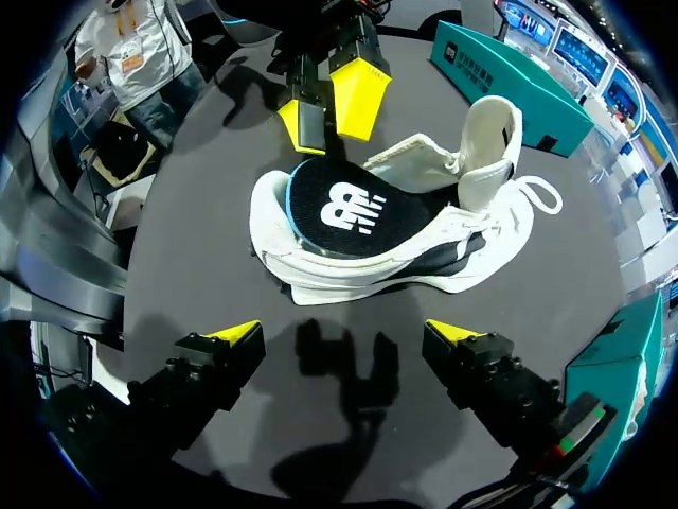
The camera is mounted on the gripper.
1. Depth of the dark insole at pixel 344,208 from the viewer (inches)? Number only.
5.3
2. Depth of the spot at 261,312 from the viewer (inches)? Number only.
8.0
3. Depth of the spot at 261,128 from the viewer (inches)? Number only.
12.0
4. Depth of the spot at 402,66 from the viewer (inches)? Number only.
16.2
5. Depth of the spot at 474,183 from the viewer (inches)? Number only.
3.9
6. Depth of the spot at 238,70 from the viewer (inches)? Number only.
16.6
